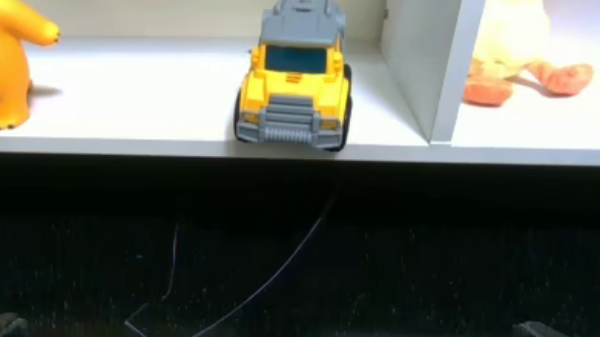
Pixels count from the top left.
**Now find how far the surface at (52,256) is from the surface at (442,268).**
27.2 centimeters.

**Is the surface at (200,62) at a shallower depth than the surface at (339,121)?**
No.

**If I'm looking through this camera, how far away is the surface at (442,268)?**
35.1 centimeters.

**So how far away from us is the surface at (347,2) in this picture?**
44.9 centimeters.

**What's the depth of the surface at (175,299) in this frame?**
30.6 centimeters.

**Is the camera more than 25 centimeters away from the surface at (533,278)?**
Yes.

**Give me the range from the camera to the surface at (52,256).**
32.9 centimeters.

